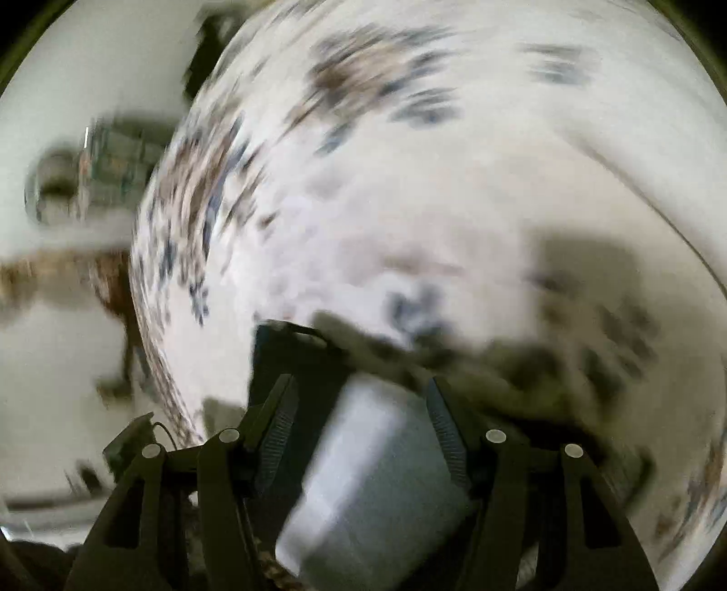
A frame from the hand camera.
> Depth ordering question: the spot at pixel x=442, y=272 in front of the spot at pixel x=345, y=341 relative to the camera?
yes
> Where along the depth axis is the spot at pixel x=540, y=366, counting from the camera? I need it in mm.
154 mm
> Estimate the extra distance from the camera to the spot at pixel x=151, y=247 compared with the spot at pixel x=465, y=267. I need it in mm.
263 mm
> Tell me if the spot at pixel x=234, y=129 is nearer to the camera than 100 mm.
no
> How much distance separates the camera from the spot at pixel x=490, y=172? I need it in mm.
173 mm
